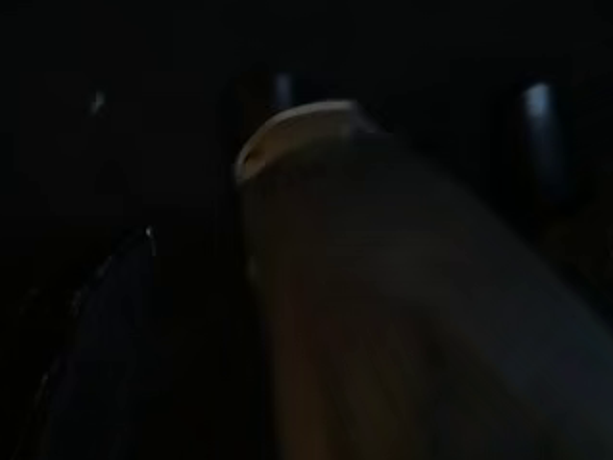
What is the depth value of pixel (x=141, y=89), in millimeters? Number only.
572
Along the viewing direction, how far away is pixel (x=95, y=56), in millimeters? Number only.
565
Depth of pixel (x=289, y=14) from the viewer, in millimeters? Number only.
564
